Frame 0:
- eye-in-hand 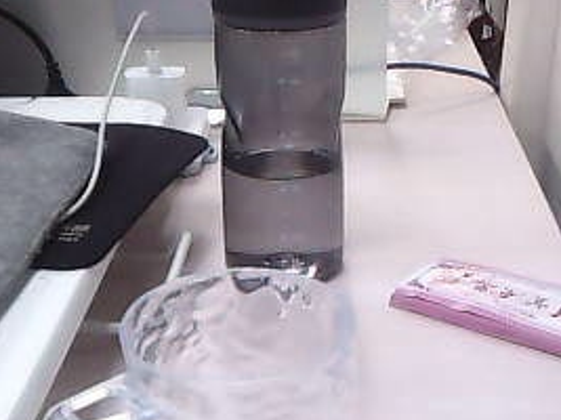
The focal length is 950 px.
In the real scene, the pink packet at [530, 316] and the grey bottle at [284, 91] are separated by 17.2 cm, point to point.
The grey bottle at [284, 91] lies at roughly 50.1 cm from the camera.
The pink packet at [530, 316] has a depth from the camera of 48.9 cm.
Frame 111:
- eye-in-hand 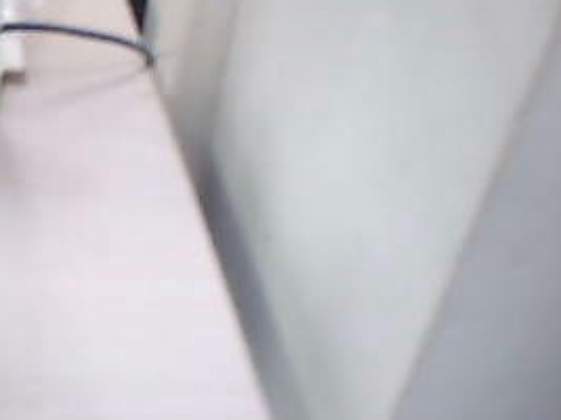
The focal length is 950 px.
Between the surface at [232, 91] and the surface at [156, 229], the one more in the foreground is the surface at [156, 229].
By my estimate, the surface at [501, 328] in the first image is 48.8 cm from the camera.
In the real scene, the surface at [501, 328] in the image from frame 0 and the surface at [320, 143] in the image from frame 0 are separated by 13.7 cm, point to point.
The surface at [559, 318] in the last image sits 34.5 cm from the camera.
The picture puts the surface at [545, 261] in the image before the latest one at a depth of 56.8 cm.
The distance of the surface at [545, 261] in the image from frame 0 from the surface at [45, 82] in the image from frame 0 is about 42.6 cm.
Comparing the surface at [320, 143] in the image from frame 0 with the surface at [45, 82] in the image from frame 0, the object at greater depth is the surface at [45, 82] in the image from frame 0.
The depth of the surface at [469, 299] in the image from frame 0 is 50.7 cm.
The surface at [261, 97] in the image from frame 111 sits 54.6 cm from the camera.
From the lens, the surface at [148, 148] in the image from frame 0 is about 58.1 cm away.
